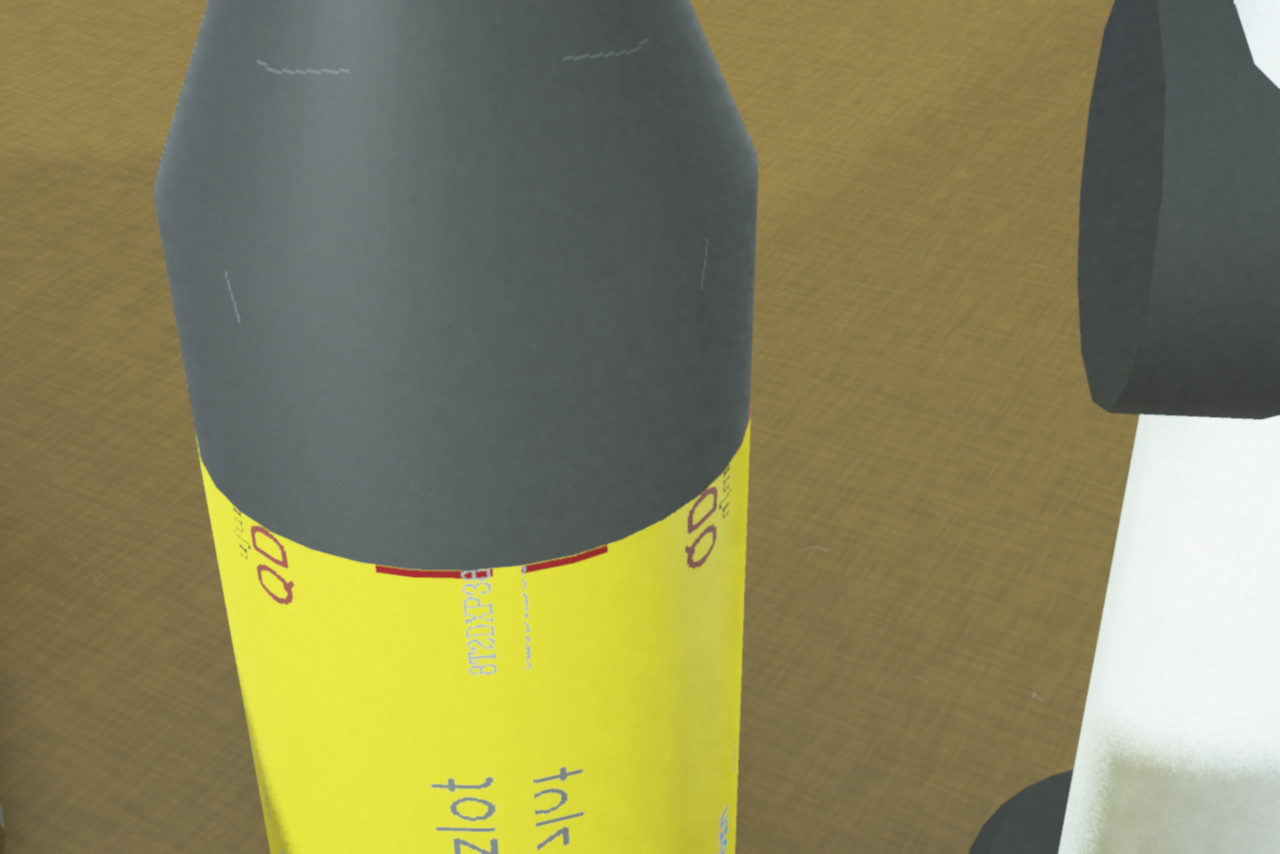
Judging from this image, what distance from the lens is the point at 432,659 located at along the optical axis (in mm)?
219

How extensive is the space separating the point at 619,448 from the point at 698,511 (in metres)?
0.021

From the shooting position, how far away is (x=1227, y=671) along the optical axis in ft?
0.840

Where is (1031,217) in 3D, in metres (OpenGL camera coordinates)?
(0.137, 0.073, -0.611)

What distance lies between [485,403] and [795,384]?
331 millimetres

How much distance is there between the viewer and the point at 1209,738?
26.4 cm

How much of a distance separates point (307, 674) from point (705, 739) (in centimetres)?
5.8

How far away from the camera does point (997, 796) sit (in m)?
0.383

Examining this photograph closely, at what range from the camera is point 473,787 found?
231mm

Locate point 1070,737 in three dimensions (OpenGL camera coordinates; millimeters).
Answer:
(98, -71, -398)

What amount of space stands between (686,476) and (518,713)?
38mm

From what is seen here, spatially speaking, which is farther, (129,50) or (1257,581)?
(129,50)

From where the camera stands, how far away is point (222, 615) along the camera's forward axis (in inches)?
17.15

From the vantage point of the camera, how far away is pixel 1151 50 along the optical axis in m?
0.219

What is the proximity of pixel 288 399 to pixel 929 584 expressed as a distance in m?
0.271

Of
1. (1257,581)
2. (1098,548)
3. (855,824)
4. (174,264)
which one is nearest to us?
(174,264)

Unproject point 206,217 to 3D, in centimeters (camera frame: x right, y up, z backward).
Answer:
(-4.9, 2.4, -19.9)

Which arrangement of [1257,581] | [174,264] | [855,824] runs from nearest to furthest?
[174,264]
[1257,581]
[855,824]

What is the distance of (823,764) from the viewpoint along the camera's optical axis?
392 millimetres

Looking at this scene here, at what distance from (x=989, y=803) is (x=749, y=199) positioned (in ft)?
0.693

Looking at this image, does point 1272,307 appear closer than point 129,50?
Yes

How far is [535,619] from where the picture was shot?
21.7 cm
